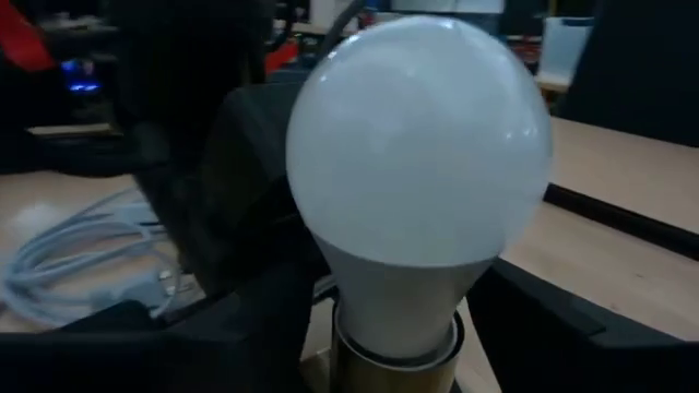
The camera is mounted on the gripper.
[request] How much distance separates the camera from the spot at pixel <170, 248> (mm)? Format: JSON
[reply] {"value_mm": 256}
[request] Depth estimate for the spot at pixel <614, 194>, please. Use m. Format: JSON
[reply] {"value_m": 0.484}
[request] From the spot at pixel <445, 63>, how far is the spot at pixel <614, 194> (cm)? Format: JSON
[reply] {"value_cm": 54.7}
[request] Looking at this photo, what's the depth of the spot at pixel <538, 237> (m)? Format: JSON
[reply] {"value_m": 0.346}
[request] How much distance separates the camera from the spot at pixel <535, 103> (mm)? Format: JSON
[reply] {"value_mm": 63}
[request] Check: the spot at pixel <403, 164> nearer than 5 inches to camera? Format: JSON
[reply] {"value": true}
